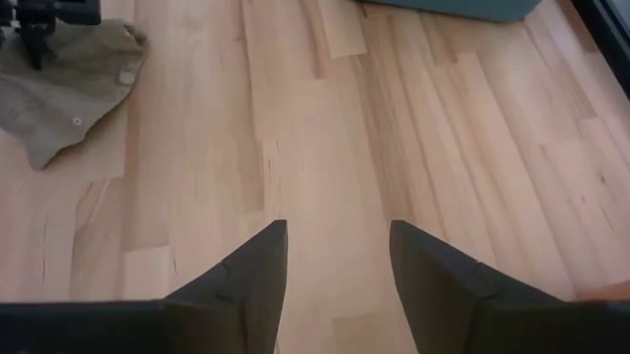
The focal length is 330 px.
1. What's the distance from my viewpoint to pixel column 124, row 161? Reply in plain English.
It's roughly 13.2 inches from the lens.
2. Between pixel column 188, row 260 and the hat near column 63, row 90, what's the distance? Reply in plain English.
I'd say 8.5 inches.
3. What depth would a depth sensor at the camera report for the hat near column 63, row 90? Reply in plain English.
Somewhere near 12.8 inches.
